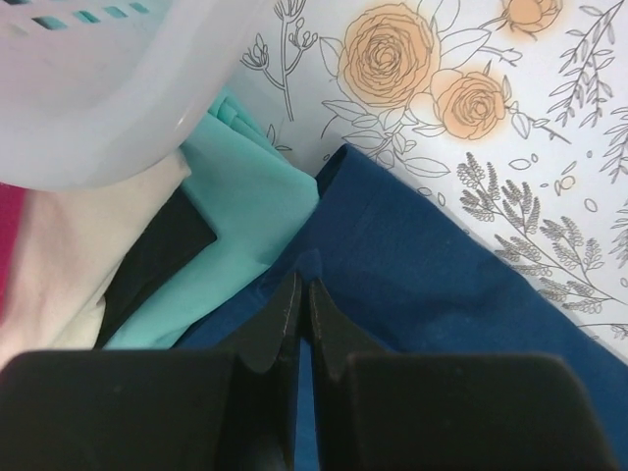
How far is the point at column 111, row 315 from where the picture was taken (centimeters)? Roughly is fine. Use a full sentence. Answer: Along the camera's viewing axis, the point at column 111, row 315 is 18 centimeters out.
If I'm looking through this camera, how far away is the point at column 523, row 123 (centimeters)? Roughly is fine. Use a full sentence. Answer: The estimated depth of the point at column 523, row 123 from the camera is 16 centimeters.
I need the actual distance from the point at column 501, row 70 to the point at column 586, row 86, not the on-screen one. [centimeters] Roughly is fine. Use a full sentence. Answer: Taking depth into account, the point at column 501, row 70 and the point at column 586, row 86 are 3 centimeters apart.
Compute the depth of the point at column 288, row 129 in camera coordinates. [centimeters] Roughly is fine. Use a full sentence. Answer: Measured from the camera, the point at column 288, row 129 is 17 centimeters away.
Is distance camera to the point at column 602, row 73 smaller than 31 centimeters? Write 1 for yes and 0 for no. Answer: 1
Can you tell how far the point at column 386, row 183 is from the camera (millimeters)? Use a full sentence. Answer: The depth of the point at column 386, row 183 is 169 millimeters.
